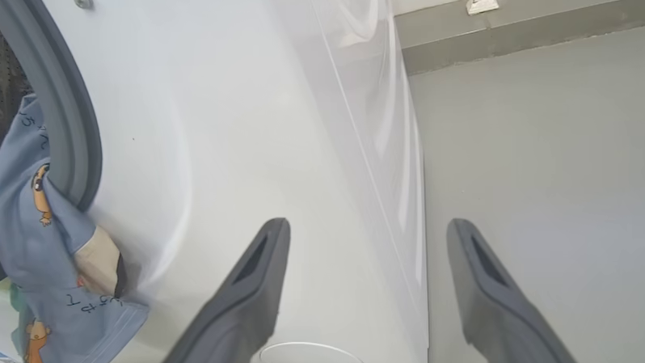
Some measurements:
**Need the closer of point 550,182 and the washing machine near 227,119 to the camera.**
Pretty sure it's the washing machine near 227,119.

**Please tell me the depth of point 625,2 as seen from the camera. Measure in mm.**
Point 625,2 sits about 682 mm away.

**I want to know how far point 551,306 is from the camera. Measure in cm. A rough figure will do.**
Maybe 41 cm.

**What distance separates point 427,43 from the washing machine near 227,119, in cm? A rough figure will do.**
Best guess: 72 cm.

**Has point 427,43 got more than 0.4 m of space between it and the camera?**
Yes

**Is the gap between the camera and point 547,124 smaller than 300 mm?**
No

